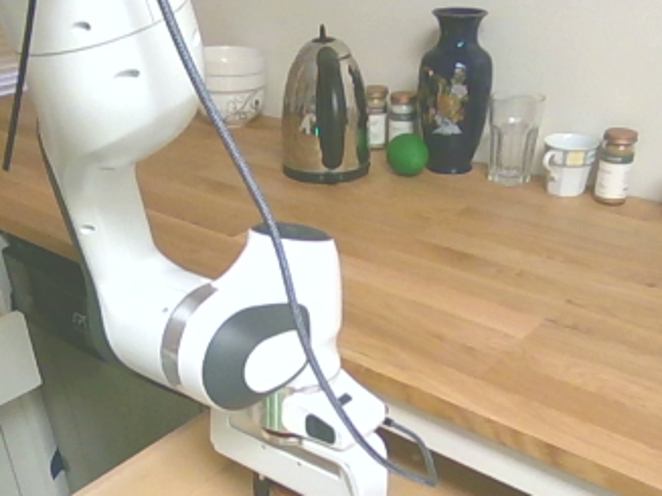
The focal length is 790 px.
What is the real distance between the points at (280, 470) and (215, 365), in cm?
20.5
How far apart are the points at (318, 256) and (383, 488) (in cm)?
22.0
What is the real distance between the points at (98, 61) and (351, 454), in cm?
37.6
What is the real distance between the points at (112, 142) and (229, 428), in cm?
37.1
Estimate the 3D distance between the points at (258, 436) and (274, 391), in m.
0.159
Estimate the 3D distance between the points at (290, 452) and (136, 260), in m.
0.229
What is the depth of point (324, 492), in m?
0.722
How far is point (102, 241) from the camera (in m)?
0.600
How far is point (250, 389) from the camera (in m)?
0.596
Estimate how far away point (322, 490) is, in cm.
72.3
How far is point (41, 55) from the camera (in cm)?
43.8
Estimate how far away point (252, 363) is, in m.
0.589
